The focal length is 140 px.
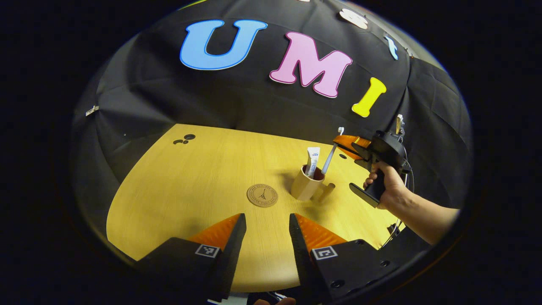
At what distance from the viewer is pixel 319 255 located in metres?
0.062

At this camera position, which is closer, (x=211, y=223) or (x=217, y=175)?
(x=211, y=223)

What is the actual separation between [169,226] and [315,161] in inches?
17.24

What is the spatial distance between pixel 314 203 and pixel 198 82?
0.712 meters

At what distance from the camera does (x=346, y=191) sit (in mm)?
482

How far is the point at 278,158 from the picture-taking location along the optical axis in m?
0.580

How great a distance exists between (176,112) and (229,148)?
37.5 centimetres

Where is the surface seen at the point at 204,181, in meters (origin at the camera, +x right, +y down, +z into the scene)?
(-0.204, 0.085, 0.374)

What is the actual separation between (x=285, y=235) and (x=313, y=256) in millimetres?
271

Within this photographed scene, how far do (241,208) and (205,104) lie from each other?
0.539 meters

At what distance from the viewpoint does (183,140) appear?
512 millimetres

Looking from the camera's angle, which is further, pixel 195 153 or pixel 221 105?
pixel 221 105

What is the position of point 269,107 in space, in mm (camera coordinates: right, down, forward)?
(-9, -266, 609)

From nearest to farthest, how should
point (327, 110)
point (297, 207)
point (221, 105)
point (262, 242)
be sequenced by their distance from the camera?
point (262, 242) < point (297, 207) < point (221, 105) < point (327, 110)

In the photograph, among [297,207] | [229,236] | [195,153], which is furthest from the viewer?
[195,153]

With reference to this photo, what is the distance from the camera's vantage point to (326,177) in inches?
20.92

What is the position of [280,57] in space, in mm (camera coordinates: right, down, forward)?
(38, -461, 415)

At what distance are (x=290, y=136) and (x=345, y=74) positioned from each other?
49.8 centimetres

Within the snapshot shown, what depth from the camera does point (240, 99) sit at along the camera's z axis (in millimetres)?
557

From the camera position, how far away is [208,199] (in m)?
0.325

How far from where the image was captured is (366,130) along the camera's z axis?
2.327 ft

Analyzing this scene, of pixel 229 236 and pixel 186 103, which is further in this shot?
pixel 186 103

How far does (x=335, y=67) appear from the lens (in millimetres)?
443
